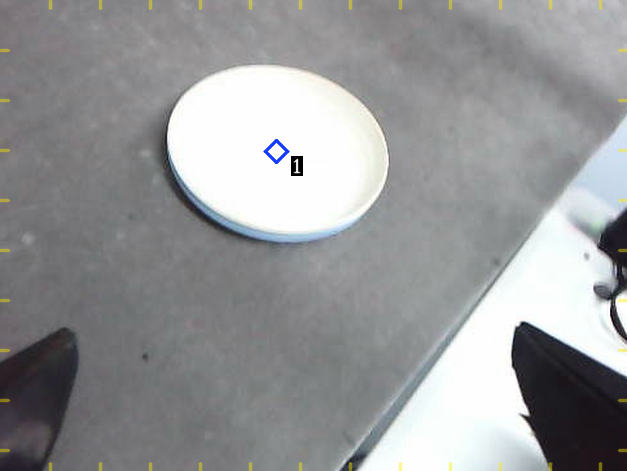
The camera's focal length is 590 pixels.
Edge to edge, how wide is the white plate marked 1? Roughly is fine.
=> 8 in
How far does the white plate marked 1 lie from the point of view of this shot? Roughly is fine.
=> 22 in
